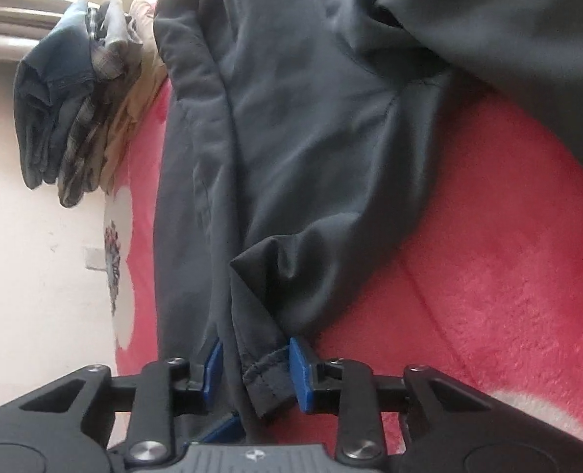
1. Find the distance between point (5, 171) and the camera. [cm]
~98.2 cm
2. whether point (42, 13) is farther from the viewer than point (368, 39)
yes
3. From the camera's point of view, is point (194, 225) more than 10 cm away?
yes
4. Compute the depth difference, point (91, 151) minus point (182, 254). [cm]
~19.6 cm
